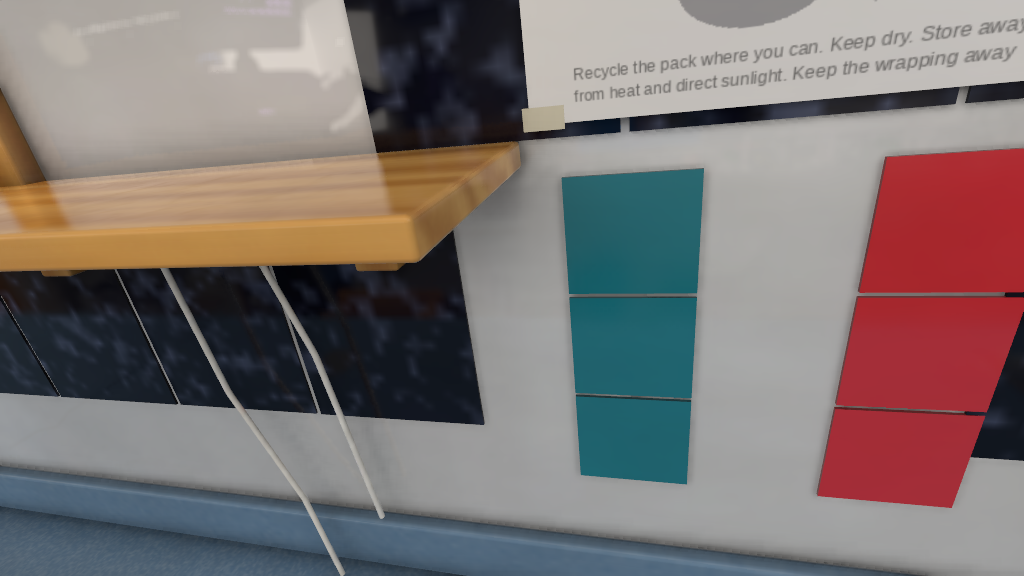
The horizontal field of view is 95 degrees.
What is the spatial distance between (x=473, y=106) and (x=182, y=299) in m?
0.340

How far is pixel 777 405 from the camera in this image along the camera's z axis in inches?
15.66

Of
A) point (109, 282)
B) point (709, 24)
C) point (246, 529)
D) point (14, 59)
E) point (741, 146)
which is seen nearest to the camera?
point (709, 24)

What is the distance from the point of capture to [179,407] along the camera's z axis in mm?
574

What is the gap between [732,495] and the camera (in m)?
0.447

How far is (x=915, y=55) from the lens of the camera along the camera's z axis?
27.9cm

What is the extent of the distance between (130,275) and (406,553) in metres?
0.433

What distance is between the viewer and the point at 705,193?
0.341 m

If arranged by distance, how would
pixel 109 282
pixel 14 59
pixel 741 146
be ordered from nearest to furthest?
1. pixel 741 146
2. pixel 14 59
3. pixel 109 282

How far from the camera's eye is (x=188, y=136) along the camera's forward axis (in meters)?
0.415

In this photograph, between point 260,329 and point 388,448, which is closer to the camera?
point 260,329

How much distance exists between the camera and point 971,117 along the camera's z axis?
0.289 meters

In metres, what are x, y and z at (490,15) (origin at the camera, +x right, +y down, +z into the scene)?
(-0.015, -0.184, 0.321)

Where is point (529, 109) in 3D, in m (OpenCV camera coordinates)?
(0.012, -0.127, 0.338)

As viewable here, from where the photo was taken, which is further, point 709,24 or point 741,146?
point 741,146

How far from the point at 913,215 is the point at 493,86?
0.297m

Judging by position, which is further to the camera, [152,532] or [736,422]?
[152,532]

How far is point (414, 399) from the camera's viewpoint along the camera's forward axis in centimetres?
48.1

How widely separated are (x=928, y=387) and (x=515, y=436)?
0.341 m

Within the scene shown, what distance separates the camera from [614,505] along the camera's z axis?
48.5 centimetres

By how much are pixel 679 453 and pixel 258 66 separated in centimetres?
48.6

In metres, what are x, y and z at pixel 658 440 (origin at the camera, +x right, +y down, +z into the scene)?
(0.134, 0.140, 0.436)

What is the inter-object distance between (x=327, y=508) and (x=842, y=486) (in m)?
0.547
